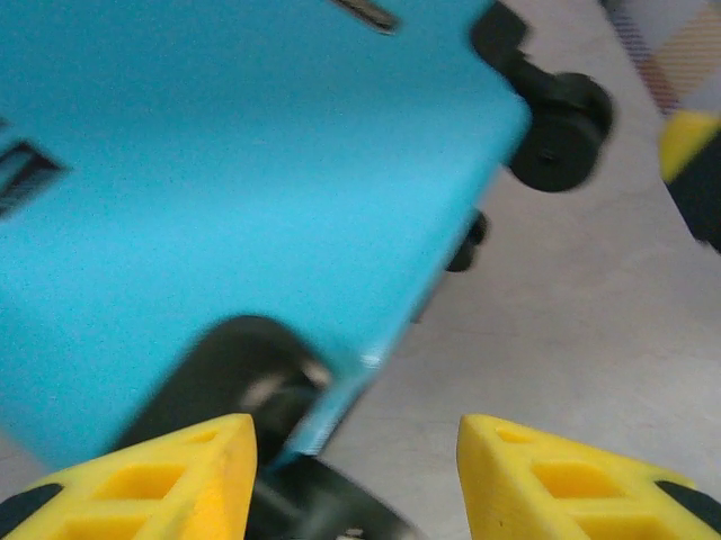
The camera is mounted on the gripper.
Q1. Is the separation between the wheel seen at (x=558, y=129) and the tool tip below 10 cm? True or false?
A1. false

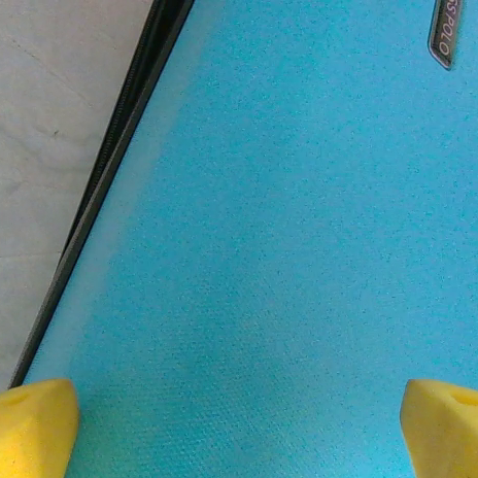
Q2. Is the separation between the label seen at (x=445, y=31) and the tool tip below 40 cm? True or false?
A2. true

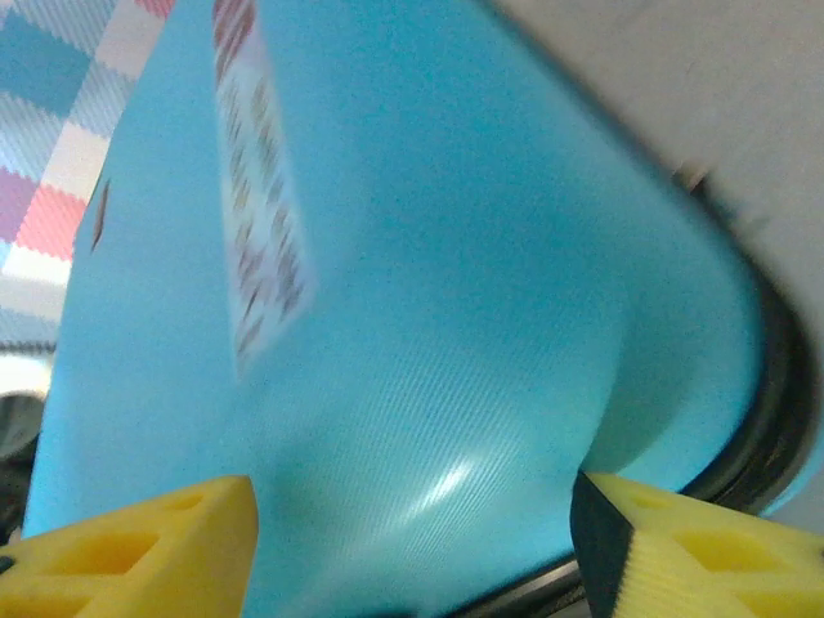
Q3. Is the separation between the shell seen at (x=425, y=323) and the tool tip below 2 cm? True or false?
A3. false

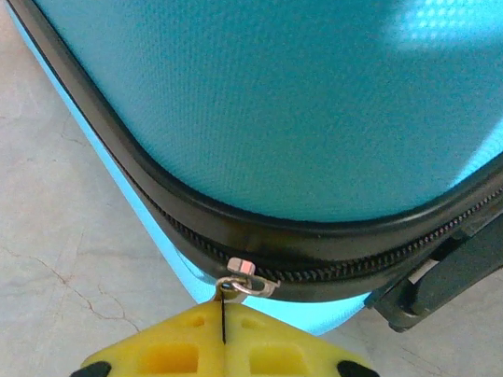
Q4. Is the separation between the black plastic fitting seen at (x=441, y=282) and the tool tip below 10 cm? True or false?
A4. true

